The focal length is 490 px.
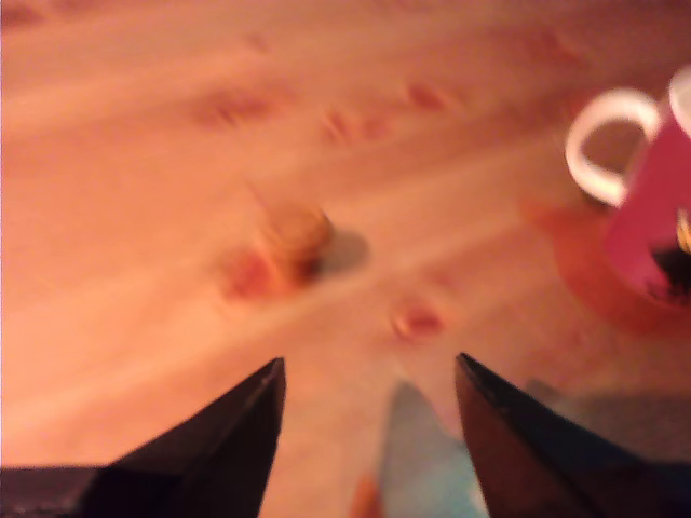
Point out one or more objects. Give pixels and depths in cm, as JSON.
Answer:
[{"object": "blurred coffee capsule", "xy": [294, 239], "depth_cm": 20.8}, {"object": "table", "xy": [130, 162], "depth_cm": 28.0}]

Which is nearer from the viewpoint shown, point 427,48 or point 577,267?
point 577,267

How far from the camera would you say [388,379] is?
0.202 meters

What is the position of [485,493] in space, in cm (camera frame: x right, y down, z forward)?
(2.9, 5.0, 10.6)

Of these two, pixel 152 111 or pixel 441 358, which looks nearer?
pixel 441 358

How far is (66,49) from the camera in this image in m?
0.354

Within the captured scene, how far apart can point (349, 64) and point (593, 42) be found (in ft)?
0.684

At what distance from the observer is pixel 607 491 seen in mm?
61

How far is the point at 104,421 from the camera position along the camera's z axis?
18.5 centimetres

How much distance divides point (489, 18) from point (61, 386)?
1.374 ft

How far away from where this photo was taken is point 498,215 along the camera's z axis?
0.879 feet

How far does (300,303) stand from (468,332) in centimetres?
7.7

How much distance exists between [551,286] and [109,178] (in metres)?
0.240

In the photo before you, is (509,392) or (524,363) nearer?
(509,392)

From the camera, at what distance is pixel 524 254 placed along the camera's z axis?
0.251m

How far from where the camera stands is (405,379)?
20.3 centimetres

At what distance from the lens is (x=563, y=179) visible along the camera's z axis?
29.0 cm

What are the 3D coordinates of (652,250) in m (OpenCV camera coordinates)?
(0.136, -0.006, 0.220)
